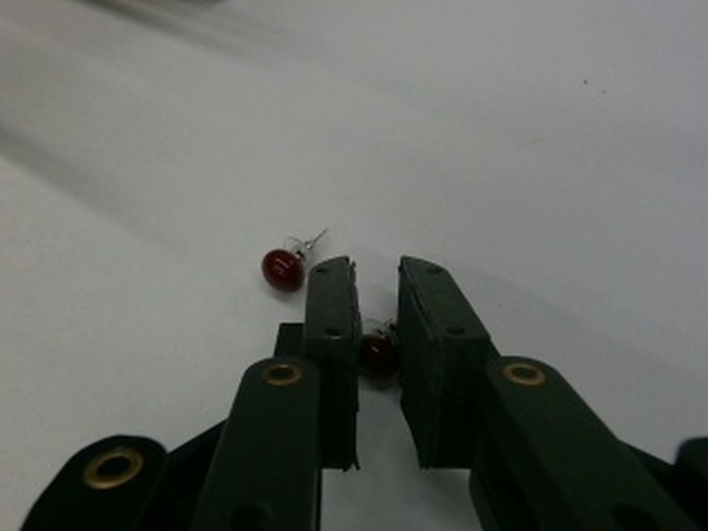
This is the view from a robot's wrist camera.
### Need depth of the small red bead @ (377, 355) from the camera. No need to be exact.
~91 millimetres

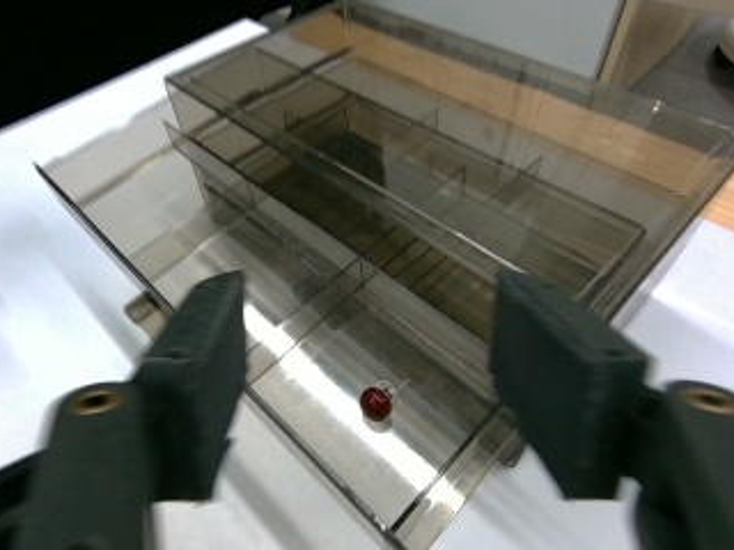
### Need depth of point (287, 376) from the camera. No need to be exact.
~258 millimetres

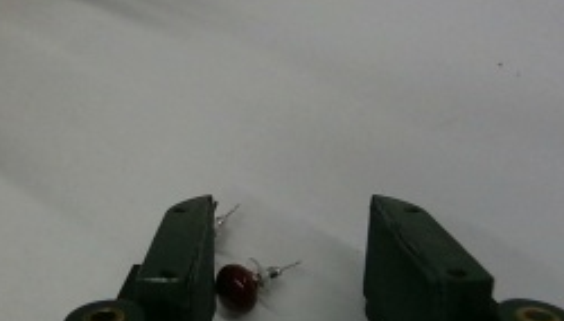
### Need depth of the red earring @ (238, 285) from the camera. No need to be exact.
~108 millimetres

